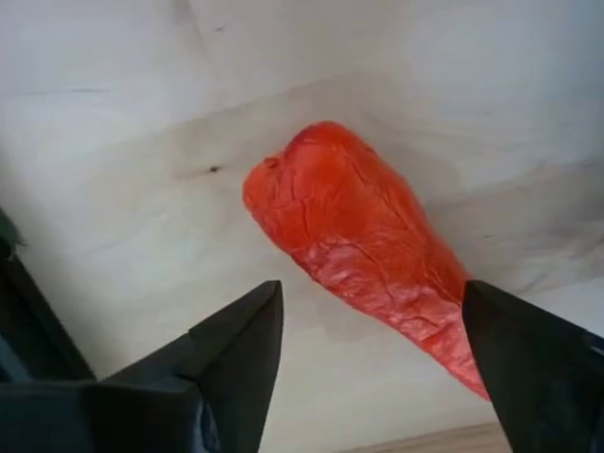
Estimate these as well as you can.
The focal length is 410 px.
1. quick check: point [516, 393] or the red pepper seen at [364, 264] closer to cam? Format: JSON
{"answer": "point [516, 393]"}
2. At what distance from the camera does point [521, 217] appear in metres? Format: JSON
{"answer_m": 0.126}
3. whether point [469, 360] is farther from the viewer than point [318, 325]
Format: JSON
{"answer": false}
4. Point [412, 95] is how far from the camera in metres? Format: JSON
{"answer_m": 0.114}
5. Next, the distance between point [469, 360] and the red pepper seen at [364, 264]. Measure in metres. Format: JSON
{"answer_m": 0.045}
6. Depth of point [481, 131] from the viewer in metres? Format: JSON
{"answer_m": 0.117}
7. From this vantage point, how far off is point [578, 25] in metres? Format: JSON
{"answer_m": 0.105}
